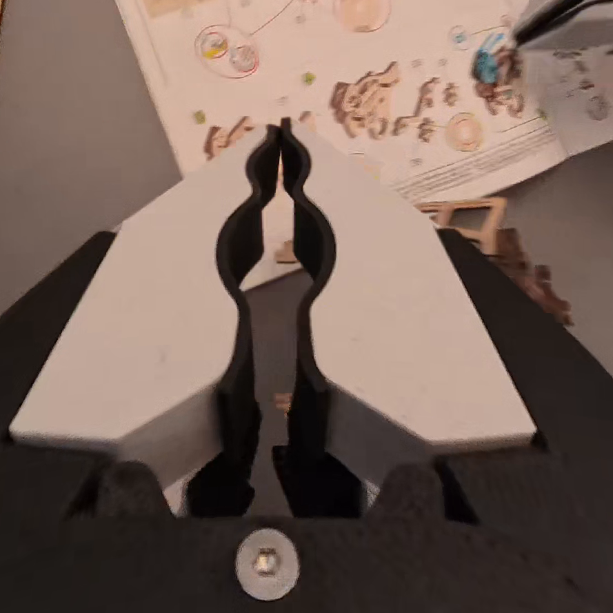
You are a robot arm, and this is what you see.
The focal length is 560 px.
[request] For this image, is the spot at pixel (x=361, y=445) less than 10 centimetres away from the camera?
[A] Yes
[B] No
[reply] [A] Yes
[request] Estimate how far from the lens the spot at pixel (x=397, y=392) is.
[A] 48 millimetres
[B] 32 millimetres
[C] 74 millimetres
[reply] [C] 74 millimetres
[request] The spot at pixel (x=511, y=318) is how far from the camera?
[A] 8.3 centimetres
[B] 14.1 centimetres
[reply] [A] 8.3 centimetres
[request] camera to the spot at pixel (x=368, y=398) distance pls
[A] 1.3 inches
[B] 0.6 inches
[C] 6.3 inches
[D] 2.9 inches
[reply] [D] 2.9 inches
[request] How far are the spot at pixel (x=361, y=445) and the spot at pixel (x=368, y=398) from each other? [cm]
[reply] 0.7 centimetres
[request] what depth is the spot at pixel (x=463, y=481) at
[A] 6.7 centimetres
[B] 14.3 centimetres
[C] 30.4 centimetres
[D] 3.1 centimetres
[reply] [A] 6.7 centimetres
